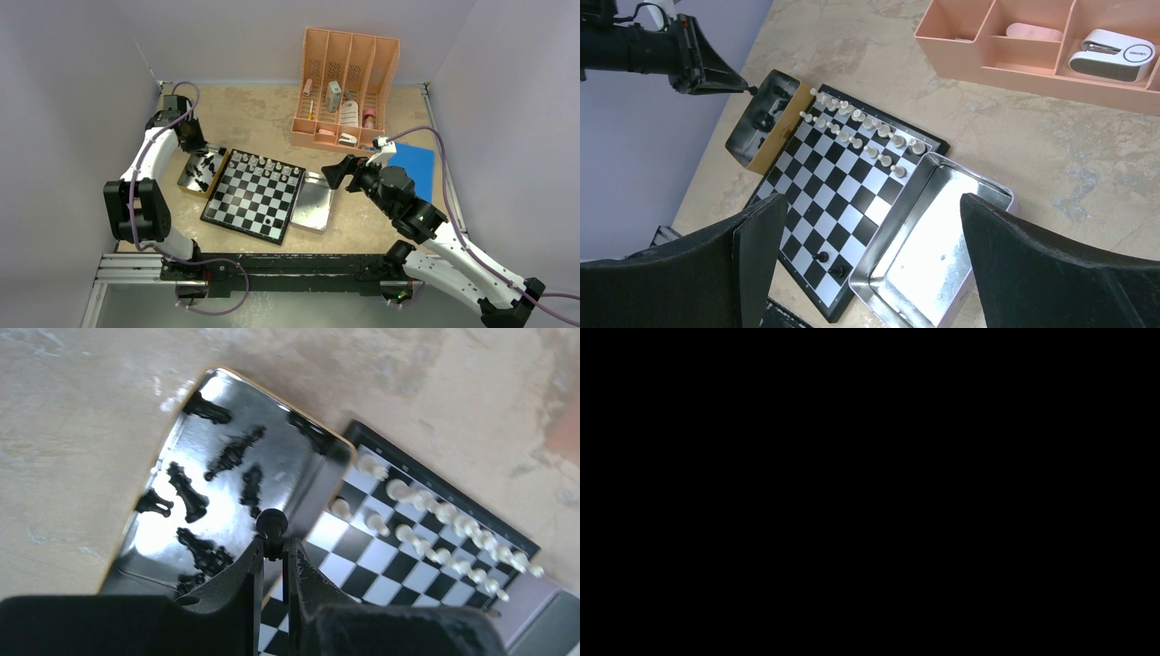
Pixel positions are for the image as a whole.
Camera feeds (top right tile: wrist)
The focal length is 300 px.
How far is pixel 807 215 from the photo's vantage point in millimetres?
463

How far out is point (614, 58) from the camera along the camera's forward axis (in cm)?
36.0

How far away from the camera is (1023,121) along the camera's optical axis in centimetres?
35.9

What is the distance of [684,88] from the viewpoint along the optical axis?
0.426 m

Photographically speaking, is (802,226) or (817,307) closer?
(817,307)

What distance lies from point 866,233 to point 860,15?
433 mm

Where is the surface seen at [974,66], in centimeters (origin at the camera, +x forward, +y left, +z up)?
(37.2, -12.4, 12.9)

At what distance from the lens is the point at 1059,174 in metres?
0.321

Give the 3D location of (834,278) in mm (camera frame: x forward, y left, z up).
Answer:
(404, 57, -148)

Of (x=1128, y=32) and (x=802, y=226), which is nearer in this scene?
(x=1128, y=32)

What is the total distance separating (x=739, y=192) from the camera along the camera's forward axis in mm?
598

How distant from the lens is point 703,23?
69.6cm

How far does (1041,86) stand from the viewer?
0.340 meters

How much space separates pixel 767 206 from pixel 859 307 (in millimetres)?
315

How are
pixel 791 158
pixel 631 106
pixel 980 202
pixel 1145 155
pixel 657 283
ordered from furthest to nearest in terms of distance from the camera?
pixel 631 106
pixel 791 158
pixel 1145 155
pixel 980 202
pixel 657 283

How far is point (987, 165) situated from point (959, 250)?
0.356 ft

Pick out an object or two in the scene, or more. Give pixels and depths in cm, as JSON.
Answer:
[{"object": "checkered board", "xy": [815, 198], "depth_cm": 46.6}]

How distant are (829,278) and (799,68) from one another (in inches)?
17.26
